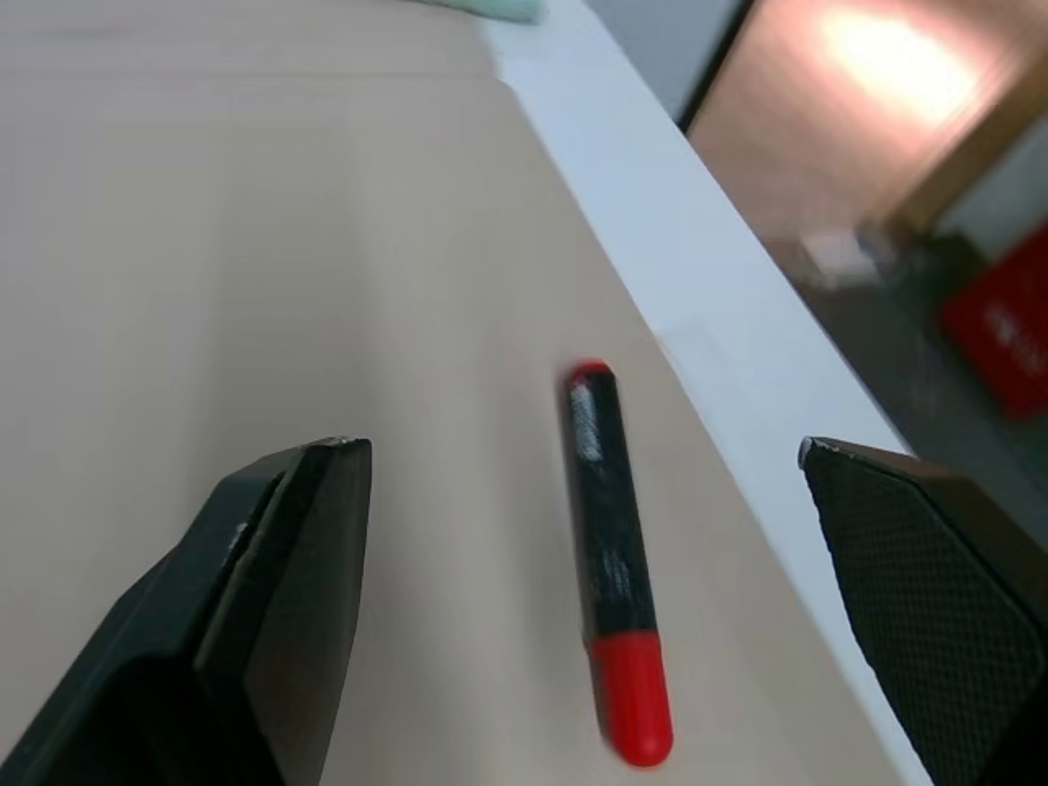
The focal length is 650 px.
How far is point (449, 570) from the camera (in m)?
0.183
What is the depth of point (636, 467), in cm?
22.0
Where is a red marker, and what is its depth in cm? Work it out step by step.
Pixel: (614, 583)
Endpoints: (576, 571), (646, 559)
Apparent size = √((646 − 576)² + (571 − 559)²) = 71 px
Physical size ≈ 2.0 cm
Depth = focal length × physical size ÷ apparent size = 650 × 2.0 ÷ 71 = 18.3 cm
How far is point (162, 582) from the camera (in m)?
0.060
